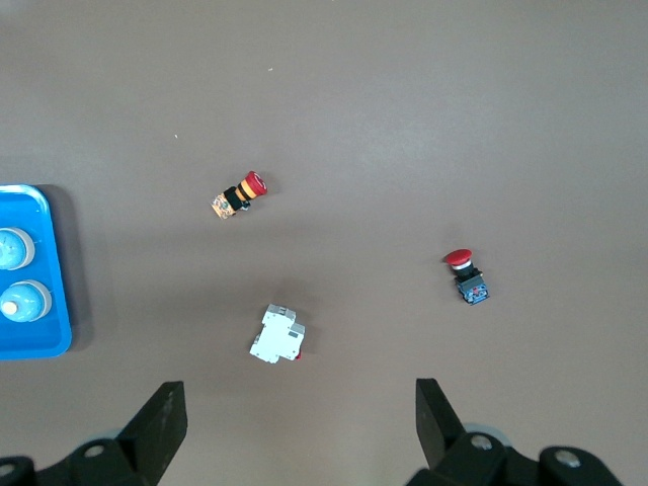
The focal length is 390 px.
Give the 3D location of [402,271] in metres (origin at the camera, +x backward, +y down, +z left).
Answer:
(-0.600, 0.042, -0.116)

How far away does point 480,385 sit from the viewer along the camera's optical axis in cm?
63.1

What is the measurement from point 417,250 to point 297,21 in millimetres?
369

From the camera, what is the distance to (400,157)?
1.870ft

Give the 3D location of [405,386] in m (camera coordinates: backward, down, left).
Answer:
(-0.632, 0.229, -0.128)

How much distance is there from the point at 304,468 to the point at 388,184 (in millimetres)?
493

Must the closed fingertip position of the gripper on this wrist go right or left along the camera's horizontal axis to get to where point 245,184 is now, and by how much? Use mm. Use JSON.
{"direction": "left", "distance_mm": 102}

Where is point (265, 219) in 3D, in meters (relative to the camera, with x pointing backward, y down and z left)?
(-0.588, -0.038, 0.091)

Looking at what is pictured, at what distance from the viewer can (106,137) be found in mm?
569

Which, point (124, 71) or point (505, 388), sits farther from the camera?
point (505, 388)

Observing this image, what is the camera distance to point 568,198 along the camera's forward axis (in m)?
0.577

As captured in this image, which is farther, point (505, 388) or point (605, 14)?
point (505, 388)

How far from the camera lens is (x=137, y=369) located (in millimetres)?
633

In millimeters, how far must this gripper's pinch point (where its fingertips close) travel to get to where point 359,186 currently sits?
443

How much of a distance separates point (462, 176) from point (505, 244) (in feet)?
0.407

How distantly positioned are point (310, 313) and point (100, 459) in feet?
1.696

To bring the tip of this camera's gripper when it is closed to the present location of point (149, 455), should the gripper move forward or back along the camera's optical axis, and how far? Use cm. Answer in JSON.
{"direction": "back", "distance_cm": 4.5}

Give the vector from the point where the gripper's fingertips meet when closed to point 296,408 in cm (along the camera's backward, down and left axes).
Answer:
(-47.8, 21.0, 3.9)

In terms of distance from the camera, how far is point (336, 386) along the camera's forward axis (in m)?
0.634

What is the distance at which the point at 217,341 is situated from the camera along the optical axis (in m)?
0.623

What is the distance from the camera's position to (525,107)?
1.823 feet

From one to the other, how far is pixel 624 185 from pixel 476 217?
0.724 ft

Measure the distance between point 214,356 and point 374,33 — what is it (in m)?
0.541

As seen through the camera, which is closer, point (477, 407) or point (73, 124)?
point (73, 124)

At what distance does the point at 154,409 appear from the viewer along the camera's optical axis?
0.410ft
